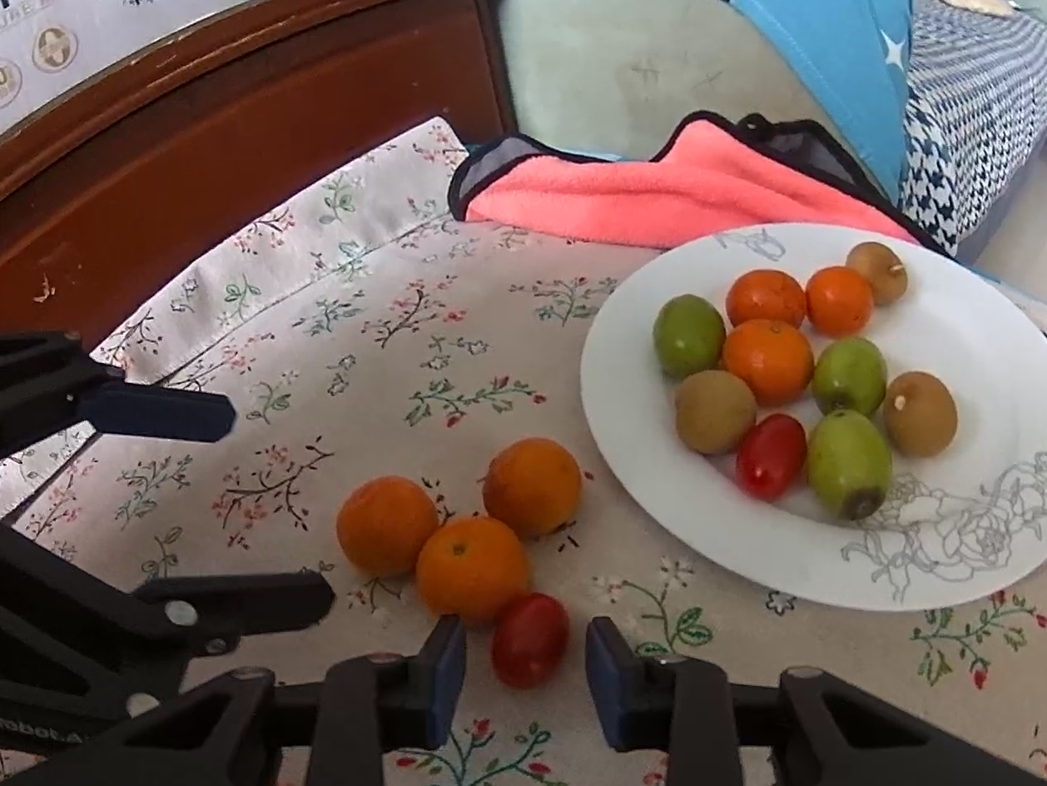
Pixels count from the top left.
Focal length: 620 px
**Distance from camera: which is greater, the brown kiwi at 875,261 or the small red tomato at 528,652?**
the brown kiwi

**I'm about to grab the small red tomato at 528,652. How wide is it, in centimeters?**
~2.0 centimeters

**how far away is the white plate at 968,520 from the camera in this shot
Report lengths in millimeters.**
~158 millimeters

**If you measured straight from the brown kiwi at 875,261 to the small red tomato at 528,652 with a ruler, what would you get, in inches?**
~8.3 inches

